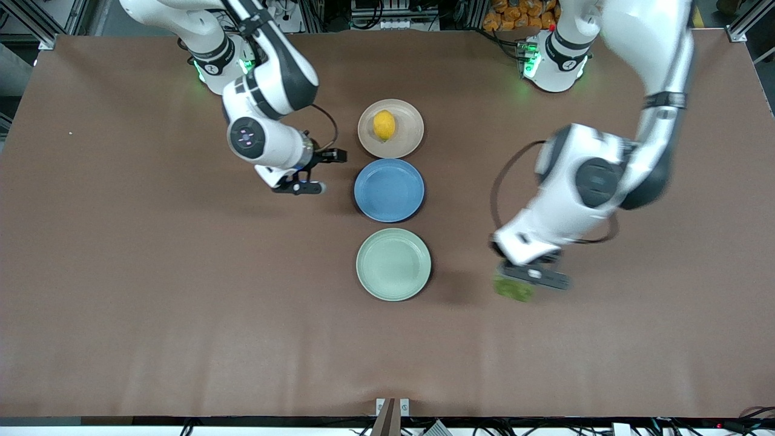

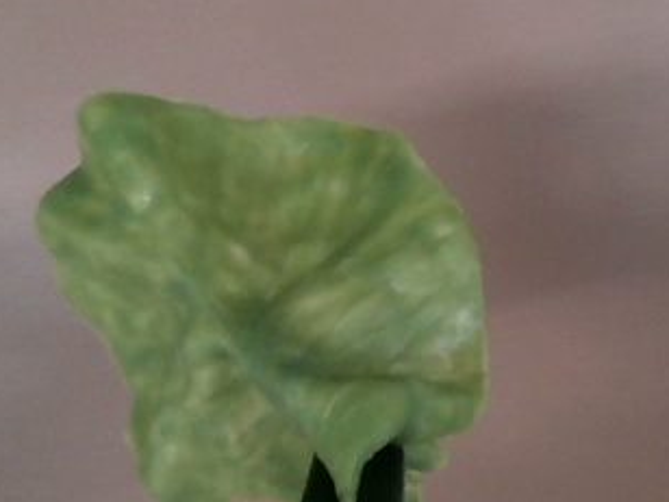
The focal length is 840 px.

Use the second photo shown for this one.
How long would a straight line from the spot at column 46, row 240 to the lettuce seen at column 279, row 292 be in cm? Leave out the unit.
4

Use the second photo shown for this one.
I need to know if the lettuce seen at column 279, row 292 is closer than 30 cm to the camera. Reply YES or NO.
YES

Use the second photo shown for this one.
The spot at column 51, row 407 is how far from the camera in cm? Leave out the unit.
38

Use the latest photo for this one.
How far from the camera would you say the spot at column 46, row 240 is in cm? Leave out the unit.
16

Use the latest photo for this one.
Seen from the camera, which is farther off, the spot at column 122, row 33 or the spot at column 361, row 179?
spot at column 122, row 33

